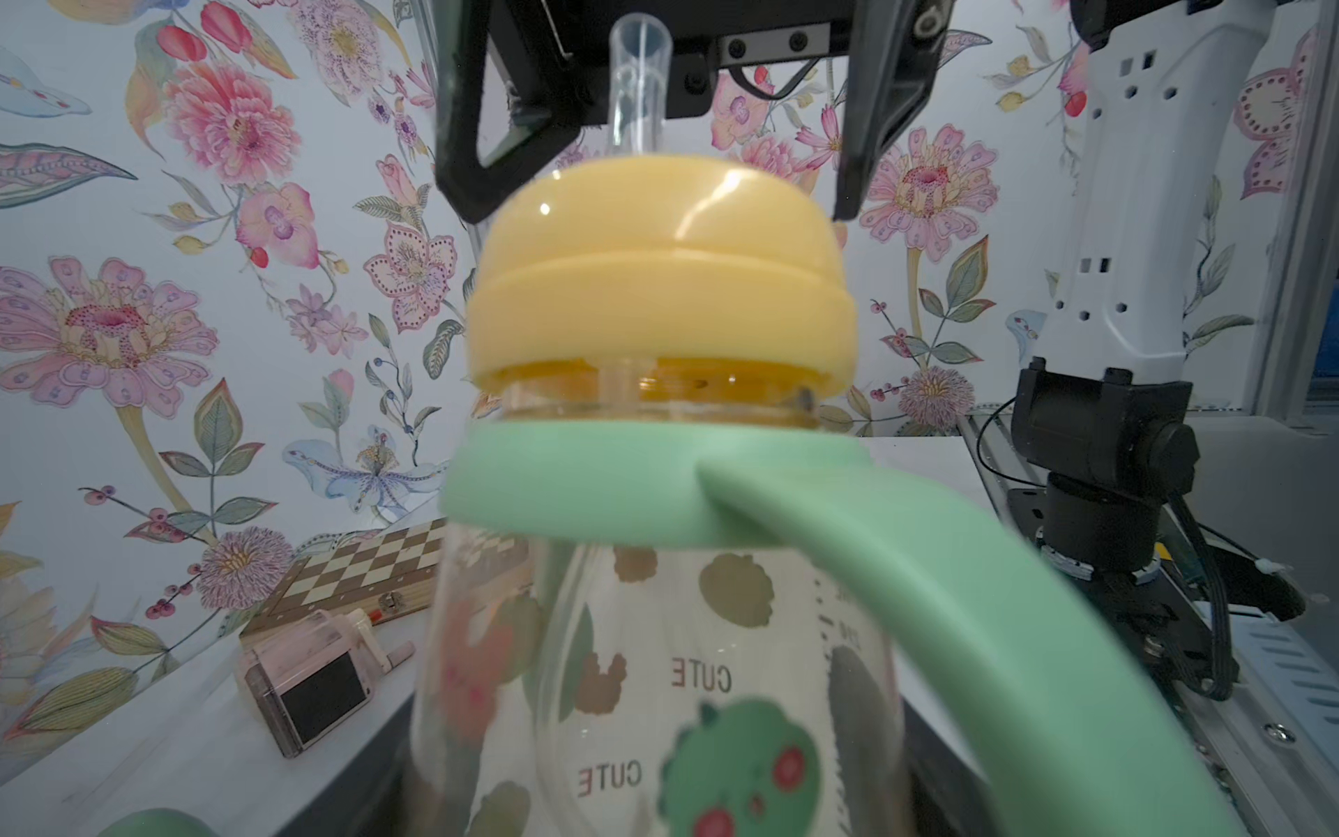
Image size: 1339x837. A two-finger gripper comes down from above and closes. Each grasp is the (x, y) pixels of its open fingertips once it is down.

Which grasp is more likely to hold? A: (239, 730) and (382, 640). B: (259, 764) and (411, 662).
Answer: A

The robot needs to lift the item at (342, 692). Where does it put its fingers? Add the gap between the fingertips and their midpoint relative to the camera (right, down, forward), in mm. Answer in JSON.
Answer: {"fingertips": [[243, 721], [381, 631]], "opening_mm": 90, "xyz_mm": [-258, 186, 351]}

